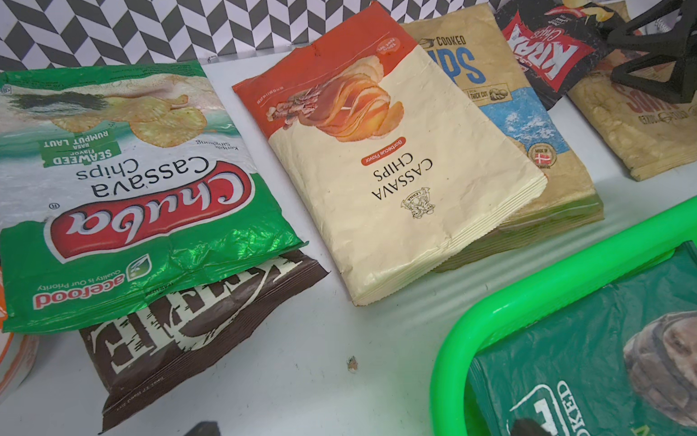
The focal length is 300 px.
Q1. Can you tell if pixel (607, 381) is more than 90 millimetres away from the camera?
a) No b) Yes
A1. b

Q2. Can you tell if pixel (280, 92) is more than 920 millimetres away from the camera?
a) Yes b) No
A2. b

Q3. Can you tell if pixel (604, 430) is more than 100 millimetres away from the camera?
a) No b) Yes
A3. b

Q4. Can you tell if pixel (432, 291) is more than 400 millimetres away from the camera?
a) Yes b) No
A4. b

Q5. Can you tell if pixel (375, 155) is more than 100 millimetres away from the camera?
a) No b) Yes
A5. b

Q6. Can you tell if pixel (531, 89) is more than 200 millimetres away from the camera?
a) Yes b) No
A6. a

